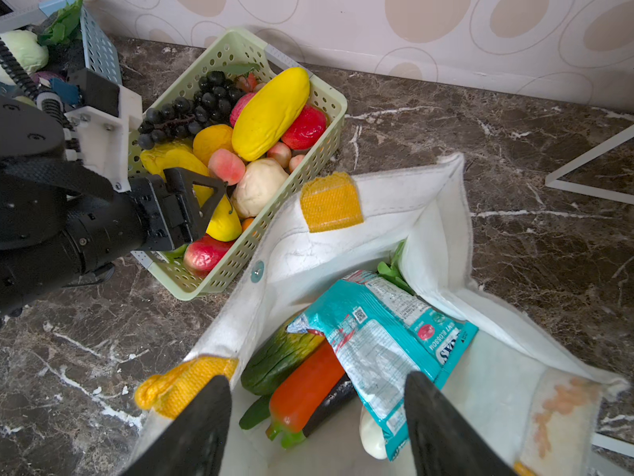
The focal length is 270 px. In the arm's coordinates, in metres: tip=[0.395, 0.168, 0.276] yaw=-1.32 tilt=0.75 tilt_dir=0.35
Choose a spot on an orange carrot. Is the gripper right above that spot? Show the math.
Orange carrot: pixel (309, 387)
Going straight down, the gripper lands at: (330, 345)
Error right in the image ~ -0.024 m
Error up in the image ~ -0.041 m
Image right, in the arm's axes = (cos(yaw), sin(yaw)) = (cos(-1.32), sin(-1.32)) = (0.248, -0.969)
Image up, in the arm's axes = (-sin(yaw), cos(yaw)) = (0.969, 0.248)
Move = error right * image right + error up * image up = -0.024 * (0.248, -0.969) + (-0.041) * (0.969, 0.248) = (-0.046, 0.013) m
Goal = tip + move = (0.395, 0.168) + (-0.046, 0.013) = (0.349, 0.181) m
Distance to move = sqrt((-0.046)**2 + 0.013**2) = 0.048 m
Lined up (within 0.02 m)? 0.048 >= 0.02, so no
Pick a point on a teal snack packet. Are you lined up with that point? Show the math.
Teal snack packet: pixel (383, 329)
Going straight down, the gripper lands at: (330, 345)
Error right in the image ~ 0.048 m
Error up in the image ~ 0.010 m
Image right, in the arm's axes = (cos(yaw), sin(yaw)) = (cos(-1.32), sin(-1.32)) = (0.248, -0.969)
Image up, in the arm's axes = (-sin(yaw), cos(yaw)) = (0.969, 0.248)
Move = error right * image right + error up * image up = 0.048 * (0.248, -0.969) + 0.010 * (0.969, 0.248) = (0.022, -0.044) m
Goal = tip + move = (0.395, 0.168) + (0.022, -0.044) = (0.417, 0.124) m
Distance to move = sqrt(0.022**2 + (-0.044)**2) = 0.049 m
Lined up (within 0.02 m)? 0.049 >= 0.02, so no
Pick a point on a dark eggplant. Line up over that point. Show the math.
Dark eggplant: pixel (329, 405)
Going straight down, the gripper lands at: (330, 345)
Error right in the image ~ -0.006 m
Error up in the image ~ -0.067 m
Image right, in the arm's axes = (cos(yaw), sin(yaw)) = (cos(-1.32), sin(-1.32)) = (0.248, -0.969)
Image up, in the arm's axes = (-sin(yaw), cos(yaw)) = (0.969, 0.248)
Move = error right * image right + error up * image up = -0.006 * (0.248, -0.969) + (-0.067) * (0.969, 0.248) = (-0.066, -0.011) m
Goal = tip + move = (0.395, 0.168) + (-0.066, -0.011) = (0.329, 0.157) m
Distance to move = sqrt((-0.066)**2 + (-0.011)**2) = 0.067 m
Lined up before moving (within 0.02 m)? 0.067 >= 0.02, so no
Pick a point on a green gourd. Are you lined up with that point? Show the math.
Green gourd: pixel (280, 354)
Going straight down, the gripper lands at: (330, 345)
Error right in the image ~ -0.056 m
Error up in the image ~ -0.013 m
Image right, in the arm's axes = (cos(yaw), sin(yaw)) = (cos(-1.32), sin(-1.32)) = (0.248, -0.969)
Image up, in the arm's axes = (-sin(yaw), cos(yaw)) = (0.969, 0.248)
Move = error right * image right + error up * image up = -0.056 * (0.248, -0.969) + (-0.013) * (0.969, 0.248) = (-0.026, 0.051) m
Goal = tip + move = (0.395, 0.168) + (-0.026, 0.051) = (0.369, 0.219) m
Distance to move = sqrt((-0.026)**2 + 0.051**2) = 0.057 m
Lined up (within 0.02 m)? 0.057 >= 0.02, so no
